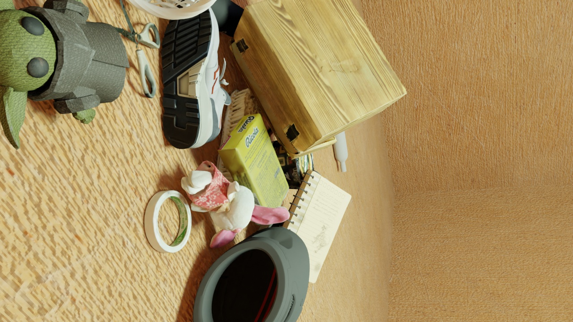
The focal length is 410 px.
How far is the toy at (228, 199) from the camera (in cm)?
67.7
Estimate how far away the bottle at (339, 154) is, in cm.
162.7
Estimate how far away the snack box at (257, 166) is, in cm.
76.0
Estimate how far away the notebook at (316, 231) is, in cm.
90.6
